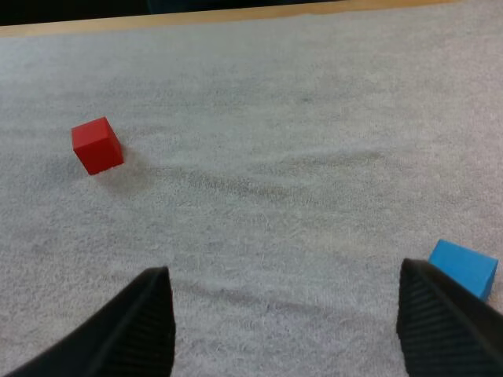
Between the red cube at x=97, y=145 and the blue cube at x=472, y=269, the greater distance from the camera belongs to the red cube.
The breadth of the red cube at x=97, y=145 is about 0.044 meters.
